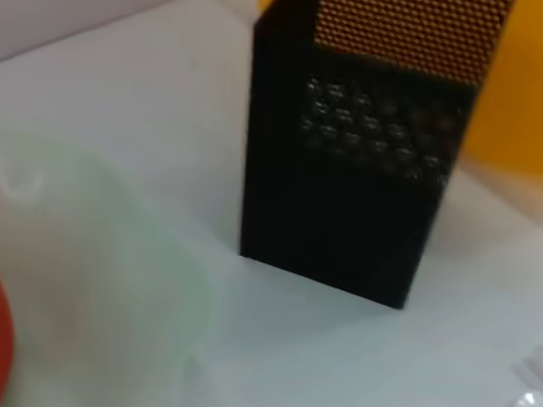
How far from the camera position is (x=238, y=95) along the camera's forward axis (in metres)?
0.388

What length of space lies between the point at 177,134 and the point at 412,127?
0.154 metres

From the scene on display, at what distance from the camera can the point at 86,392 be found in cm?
26.3

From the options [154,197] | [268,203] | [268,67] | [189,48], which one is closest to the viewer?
[268,67]

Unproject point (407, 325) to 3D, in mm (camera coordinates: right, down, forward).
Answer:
(52, 47, 296)

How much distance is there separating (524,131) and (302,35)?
4.13 inches

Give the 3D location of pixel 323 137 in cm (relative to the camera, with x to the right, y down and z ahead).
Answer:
(1.7, -2.2, 25.5)

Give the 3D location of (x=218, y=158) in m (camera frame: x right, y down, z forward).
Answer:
(-0.024, -0.021, 0.355)

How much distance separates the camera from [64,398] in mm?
262

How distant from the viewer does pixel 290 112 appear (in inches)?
9.97

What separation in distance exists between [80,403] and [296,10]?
0.511 feet

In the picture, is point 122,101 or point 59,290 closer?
point 59,290

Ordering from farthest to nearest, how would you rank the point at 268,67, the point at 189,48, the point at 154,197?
the point at 189,48 > the point at 154,197 > the point at 268,67

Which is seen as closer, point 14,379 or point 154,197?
point 14,379

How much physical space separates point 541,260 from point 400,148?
0.112 m

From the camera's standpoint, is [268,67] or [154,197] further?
[154,197]

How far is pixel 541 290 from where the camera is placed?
1.025 feet

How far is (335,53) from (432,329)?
0.395 feet

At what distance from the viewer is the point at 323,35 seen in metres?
0.310

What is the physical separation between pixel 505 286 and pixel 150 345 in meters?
0.144

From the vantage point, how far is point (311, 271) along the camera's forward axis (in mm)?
304

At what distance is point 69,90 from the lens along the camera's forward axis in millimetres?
382

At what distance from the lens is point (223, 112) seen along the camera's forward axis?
378mm
